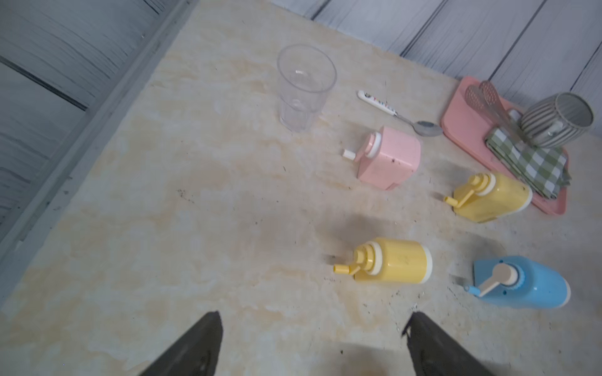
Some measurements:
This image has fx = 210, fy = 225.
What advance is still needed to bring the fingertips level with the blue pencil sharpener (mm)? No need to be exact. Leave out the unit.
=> 124
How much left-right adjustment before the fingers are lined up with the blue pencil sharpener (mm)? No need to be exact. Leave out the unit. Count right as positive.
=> +263
